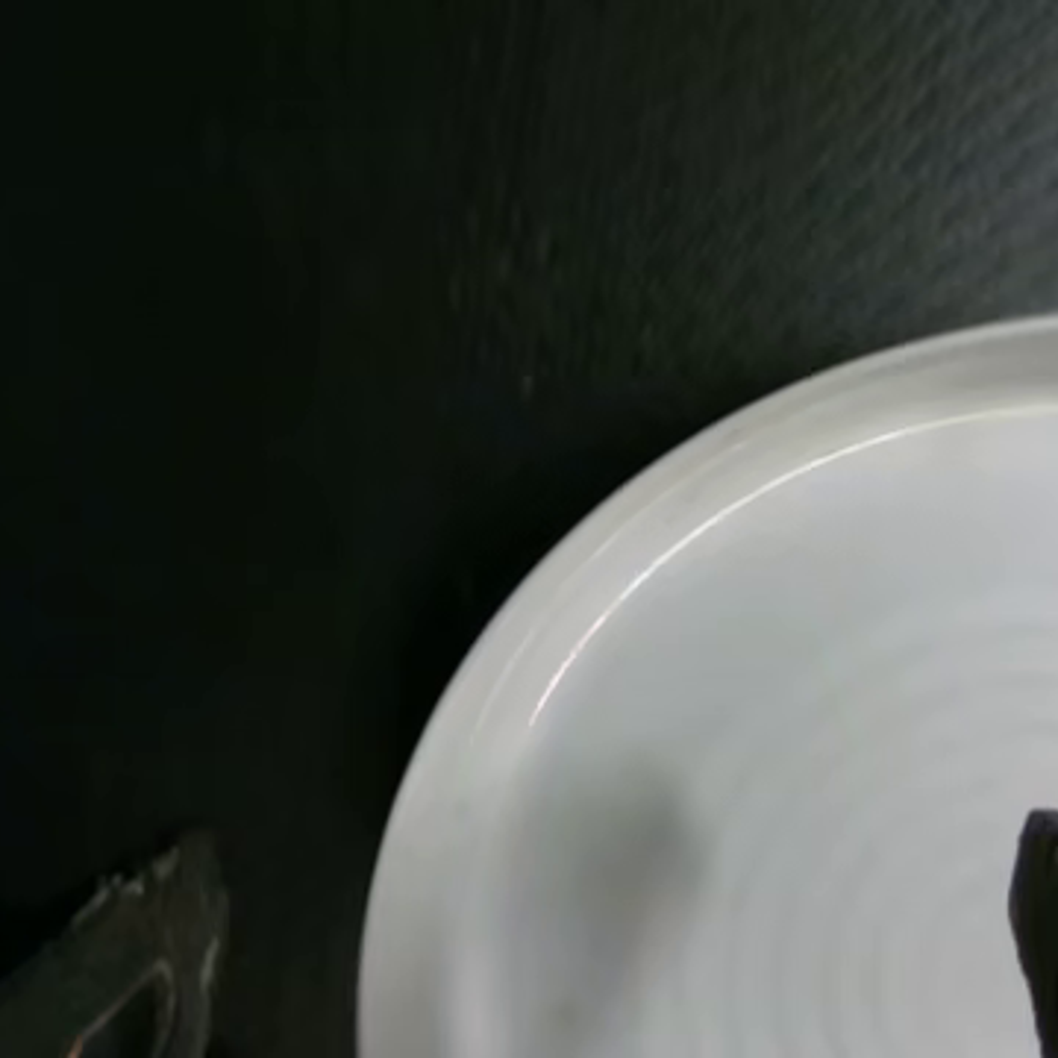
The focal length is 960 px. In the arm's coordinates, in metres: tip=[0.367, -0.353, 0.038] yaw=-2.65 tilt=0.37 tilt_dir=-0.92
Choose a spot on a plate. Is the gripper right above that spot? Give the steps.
Plate: at (1006, 677)
Going straight down, the gripper lands at: (637, 738)
Error right in the picture: about 0.052 m
Error up in the picture: about 0.010 m
Picture right, in the arm's axes = (cos(yaw), sin(yaw)) = (cos(-2.65), sin(-2.65)) = (-0.882, -0.472)
Picture up, in the arm's axes = (-sin(yaw), cos(yaw)) = (0.472, -0.882)
Move = error right * picture right + error up * picture up = 0.052 * (-0.882, -0.472) + 0.010 * (0.472, -0.882) = (-0.041, -0.033) m
New position = tip + move = (0.367, -0.353) + (-0.041, -0.033) = (0.326, -0.386) m
Distance to move = sqrt((-0.041)^2 + (-0.033)^2) = 0.053 m
Lined up (within 0.02 m)? 0.053 >= 0.02, so no
